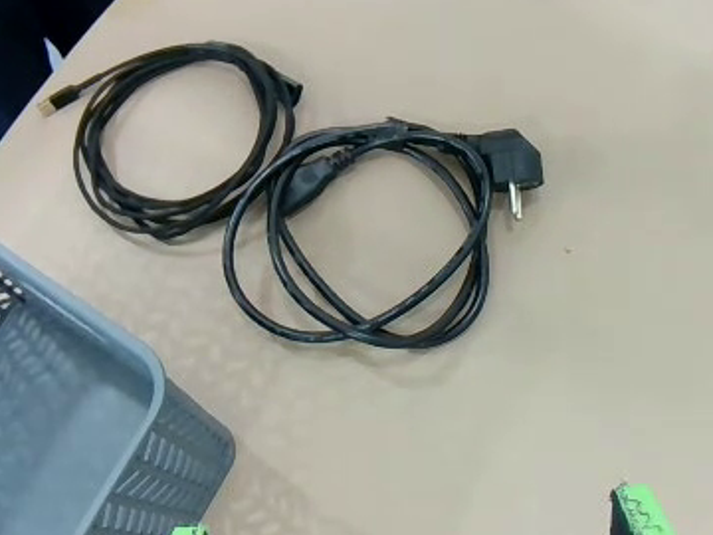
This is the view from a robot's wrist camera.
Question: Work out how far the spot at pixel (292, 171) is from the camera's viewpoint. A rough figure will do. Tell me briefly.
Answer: Seen from the camera, the spot at pixel (292, 171) lies at a depth of 45 cm.

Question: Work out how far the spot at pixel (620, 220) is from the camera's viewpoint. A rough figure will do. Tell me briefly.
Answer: Seen from the camera, the spot at pixel (620, 220) lies at a depth of 42 cm.

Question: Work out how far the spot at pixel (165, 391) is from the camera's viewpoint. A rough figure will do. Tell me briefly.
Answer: Seen from the camera, the spot at pixel (165, 391) lies at a depth of 29 cm.

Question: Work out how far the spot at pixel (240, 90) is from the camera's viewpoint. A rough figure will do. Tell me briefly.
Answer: Seen from the camera, the spot at pixel (240, 90) lies at a depth of 51 cm.

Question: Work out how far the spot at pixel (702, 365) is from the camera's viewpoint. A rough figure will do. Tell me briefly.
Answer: Seen from the camera, the spot at pixel (702, 365) lies at a depth of 38 cm.

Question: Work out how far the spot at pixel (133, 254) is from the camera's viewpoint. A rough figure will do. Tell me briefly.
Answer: Seen from the camera, the spot at pixel (133, 254) lies at a depth of 47 cm.

